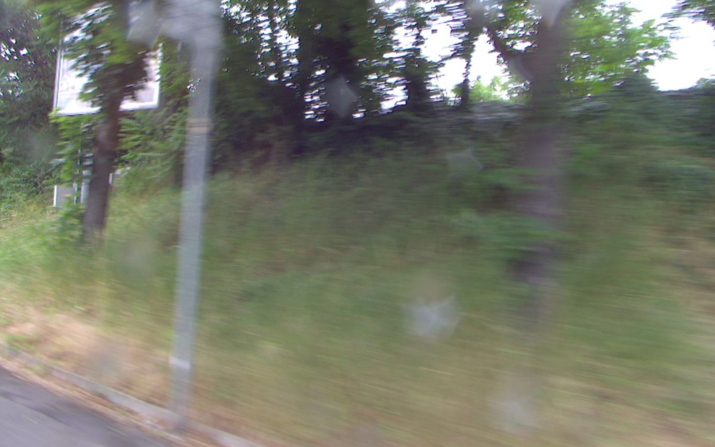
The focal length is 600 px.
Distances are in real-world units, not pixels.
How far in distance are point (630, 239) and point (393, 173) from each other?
352 centimetres

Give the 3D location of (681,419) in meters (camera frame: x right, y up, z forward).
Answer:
(2.10, -1.23, 3.99)

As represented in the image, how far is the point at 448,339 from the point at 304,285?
2.04 meters

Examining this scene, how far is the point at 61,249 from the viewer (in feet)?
26.0

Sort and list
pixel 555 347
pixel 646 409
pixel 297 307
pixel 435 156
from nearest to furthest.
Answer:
pixel 646 409, pixel 555 347, pixel 297 307, pixel 435 156

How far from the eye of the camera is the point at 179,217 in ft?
31.4

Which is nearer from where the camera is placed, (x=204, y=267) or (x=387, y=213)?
(x=204, y=267)

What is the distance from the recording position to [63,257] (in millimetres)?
7059

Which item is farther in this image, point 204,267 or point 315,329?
point 204,267

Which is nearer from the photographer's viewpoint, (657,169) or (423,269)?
(423,269)

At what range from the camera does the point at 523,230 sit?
4628mm

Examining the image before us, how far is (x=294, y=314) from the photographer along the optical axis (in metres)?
5.36

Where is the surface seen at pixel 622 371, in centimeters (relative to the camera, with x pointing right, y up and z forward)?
(183, -99, 426)

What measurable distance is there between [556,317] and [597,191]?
3.53 m

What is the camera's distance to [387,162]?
963 centimetres

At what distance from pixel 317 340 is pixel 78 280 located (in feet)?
13.0

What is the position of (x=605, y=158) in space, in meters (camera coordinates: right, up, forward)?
(2.86, 0.72, 7.28)

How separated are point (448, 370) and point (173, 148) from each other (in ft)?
31.1

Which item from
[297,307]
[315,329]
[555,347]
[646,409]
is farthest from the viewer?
[315,329]

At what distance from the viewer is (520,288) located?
464 centimetres

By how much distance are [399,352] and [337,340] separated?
499mm

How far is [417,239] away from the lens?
23.9 ft

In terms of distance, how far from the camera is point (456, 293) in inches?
196
